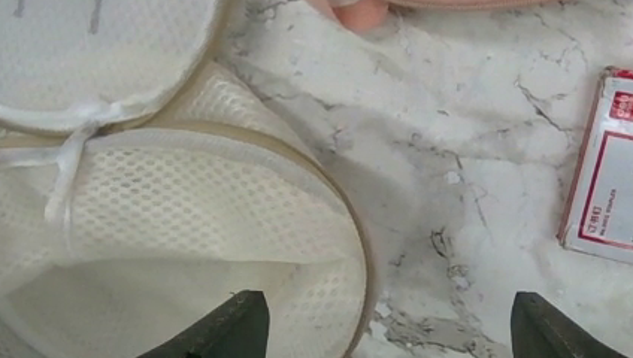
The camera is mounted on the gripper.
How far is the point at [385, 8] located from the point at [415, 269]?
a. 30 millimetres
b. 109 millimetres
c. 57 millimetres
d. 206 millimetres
b
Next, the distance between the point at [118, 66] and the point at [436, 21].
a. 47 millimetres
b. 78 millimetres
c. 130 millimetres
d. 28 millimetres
c
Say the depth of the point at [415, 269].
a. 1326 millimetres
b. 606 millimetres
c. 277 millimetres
c
